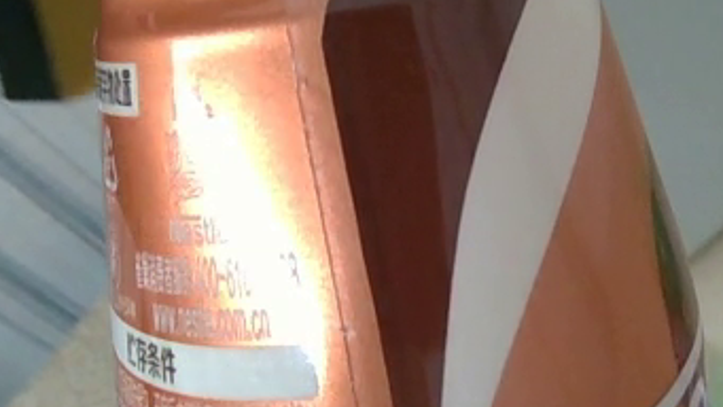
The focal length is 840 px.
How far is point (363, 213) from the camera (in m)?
0.053
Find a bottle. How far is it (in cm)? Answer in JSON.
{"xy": [408, 346], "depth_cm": 5.4}
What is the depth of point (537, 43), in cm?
5.8
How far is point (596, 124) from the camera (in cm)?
6.1
